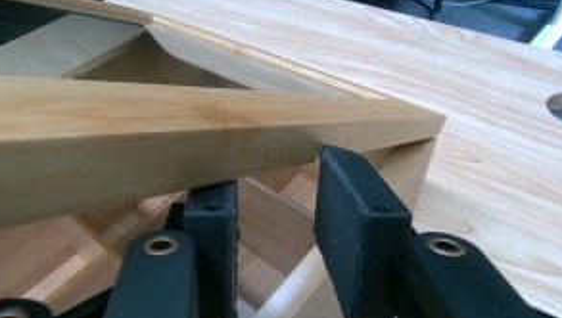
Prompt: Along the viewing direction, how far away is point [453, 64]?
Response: 16.1 inches

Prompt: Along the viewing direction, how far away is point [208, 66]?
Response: 11.6 inches

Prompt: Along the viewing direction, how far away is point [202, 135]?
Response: 3.0 inches

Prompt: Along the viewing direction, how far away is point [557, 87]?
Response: 14.9 inches

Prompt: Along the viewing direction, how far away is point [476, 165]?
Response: 12.3 inches

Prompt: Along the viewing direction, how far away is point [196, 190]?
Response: 3.3 inches

